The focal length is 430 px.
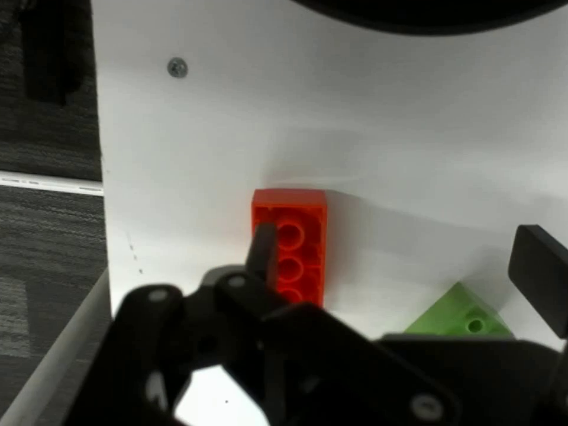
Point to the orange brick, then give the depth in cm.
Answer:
(291, 260), 20.4 cm

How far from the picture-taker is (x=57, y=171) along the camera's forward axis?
1.021 metres

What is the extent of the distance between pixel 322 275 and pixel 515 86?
0.123m

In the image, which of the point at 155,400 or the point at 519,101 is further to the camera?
the point at 519,101

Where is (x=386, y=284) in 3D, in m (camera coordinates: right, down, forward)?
(0.055, 0.039, 0.229)

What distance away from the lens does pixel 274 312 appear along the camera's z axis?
95mm

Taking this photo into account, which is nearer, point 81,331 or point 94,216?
point 81,331

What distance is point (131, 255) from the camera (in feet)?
0.754

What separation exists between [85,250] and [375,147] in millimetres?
1050

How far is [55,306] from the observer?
1168 mm

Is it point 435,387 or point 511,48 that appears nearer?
point 435,387

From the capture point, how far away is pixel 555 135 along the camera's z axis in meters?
0.197

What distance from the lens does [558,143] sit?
0.199 meters

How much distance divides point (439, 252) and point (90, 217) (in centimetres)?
100.1

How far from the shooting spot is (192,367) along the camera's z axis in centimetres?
11.6

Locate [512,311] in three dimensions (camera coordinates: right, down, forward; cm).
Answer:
(12.7, 5.5, 23.3)

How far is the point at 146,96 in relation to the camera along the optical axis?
204 millimetres

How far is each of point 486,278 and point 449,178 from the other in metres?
0.062

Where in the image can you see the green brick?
[454, 316]
